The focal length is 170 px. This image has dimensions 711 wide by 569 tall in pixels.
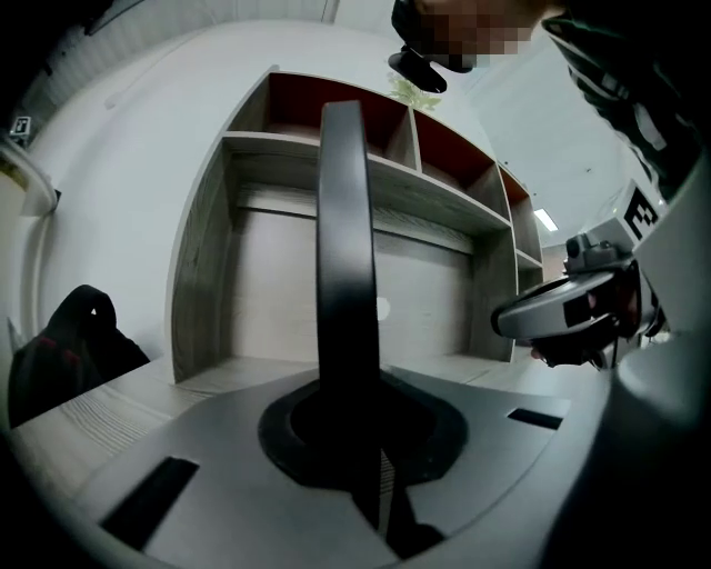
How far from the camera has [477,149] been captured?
0.339 metres

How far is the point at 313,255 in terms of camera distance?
32.4cm

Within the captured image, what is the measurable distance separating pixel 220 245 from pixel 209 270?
5.4 centimetres

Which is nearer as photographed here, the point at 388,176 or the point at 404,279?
the point at 388,176

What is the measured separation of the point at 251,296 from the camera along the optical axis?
11.22 inches

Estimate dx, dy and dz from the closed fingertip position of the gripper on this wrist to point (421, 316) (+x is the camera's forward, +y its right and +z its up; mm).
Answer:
(278, 150, -26)

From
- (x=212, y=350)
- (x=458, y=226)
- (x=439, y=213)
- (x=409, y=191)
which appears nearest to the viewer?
(x=212, y=350)

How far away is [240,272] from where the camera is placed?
28.1 centimetres

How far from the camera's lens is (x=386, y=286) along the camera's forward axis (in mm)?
365

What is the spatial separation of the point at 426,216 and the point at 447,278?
17.4cm

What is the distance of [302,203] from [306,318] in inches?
9.00

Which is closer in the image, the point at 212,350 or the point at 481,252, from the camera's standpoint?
the point at 212,350

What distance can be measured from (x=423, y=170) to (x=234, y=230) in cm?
52.2

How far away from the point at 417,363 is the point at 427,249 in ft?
0.906

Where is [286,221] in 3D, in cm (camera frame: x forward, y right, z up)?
(31.1, -14.0, 12.3)

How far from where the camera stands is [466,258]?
449 mm

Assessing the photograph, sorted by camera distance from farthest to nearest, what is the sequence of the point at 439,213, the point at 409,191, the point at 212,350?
1. the point at 439,213
2. the point at 409,191
3. the point at 212,350

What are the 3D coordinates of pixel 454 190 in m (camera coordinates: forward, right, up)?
(0.271, 0.189, 0.178)

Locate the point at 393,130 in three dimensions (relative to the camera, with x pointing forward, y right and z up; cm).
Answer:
(33.6, 9.5, 39.0)

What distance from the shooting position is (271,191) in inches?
11.53

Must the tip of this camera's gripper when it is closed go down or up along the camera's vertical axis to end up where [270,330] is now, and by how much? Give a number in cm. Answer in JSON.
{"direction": "down", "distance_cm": 3.6}

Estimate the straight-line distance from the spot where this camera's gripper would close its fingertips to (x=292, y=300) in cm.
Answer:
23.7

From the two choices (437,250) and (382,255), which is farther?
(437,250)

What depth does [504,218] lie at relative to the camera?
0.356m

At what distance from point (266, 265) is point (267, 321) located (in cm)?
10.7

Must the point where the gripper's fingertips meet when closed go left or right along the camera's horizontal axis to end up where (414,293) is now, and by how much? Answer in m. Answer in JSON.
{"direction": "right", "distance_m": 0.131}

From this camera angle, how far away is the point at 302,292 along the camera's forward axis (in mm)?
314
